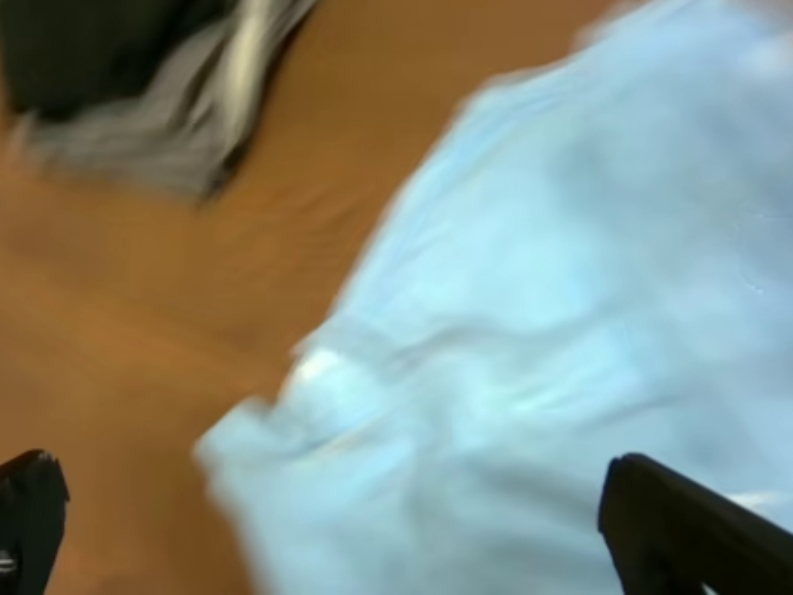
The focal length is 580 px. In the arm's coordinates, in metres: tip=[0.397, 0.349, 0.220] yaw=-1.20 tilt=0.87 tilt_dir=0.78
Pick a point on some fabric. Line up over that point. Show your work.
Fabric: pixel (626, 292)
Spot straight below the gripper: (526, 483)
Error right in the image ≈ 0.058 m
Error up in the image ≈ 0.092 m
Image right, in the arm's axes = (cos(yaw), sin(yaw)) = (cos(-1.20), sin(-1.20)) = (0.362, -0.932)
Image up, in the arm's axes = (-sin(yaw), cos(yaw)) = (0.932, 0.362)
Move = error right × image right + error up × image up = 0.058 × (0.362, -0.932) + 0.092 × (0.932, 0.362) = (0.107, -0.021) m
Target = tip + move = (0.397, 0.349) + (0.107, -0.021) = (0.504, 0.328) m
Length of the move = √(0.107² + (-0.021)²) = 0.109 m
Lined up before moving (within 0.02 m)? 0.109 ≥ 0.02, so no
